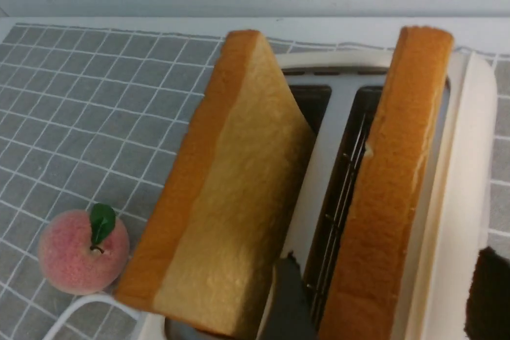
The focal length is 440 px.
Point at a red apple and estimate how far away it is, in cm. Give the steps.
Position in the image: (81, 265)
Edges: (72, 294), (90, 221)
Span in the image = √((90 - 72)² + (294 - 221)²) = 75 px
Physical span ≈ 6.5 cm
Depth = focal length · physical span / span in the image = 440 · 6.5 / 75 = 38.1 cm
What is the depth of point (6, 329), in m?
0.454
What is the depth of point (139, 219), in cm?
44.7
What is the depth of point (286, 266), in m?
0.106
